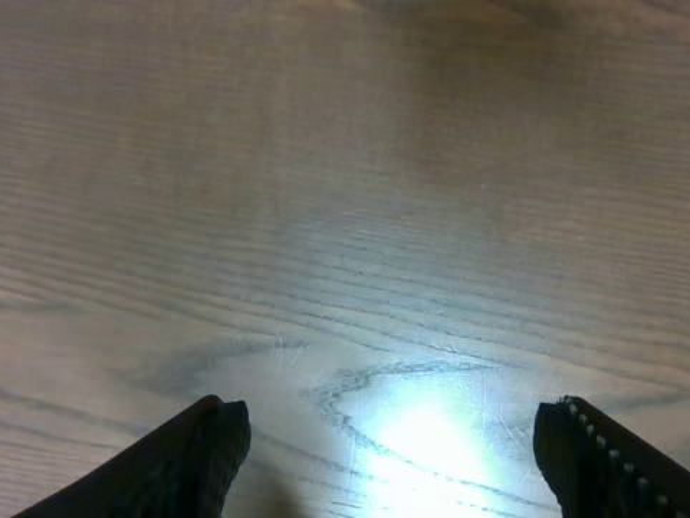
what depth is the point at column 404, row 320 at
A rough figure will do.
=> ~26cm
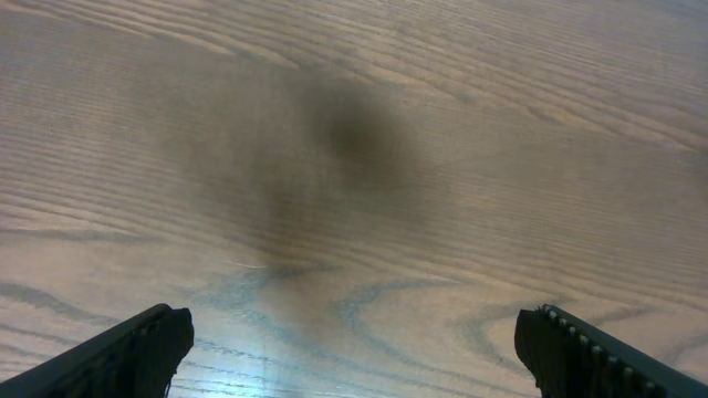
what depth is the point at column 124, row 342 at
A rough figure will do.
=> ~7cm
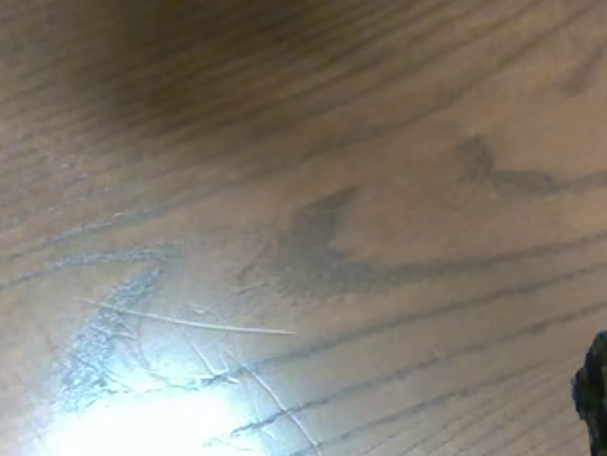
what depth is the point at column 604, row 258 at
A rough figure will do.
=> ~24cm
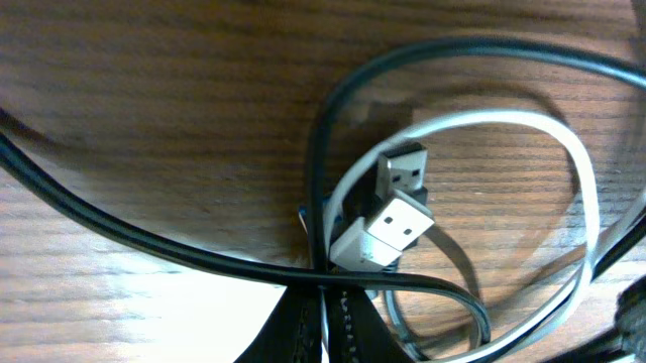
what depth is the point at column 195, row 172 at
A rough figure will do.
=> ~8cm
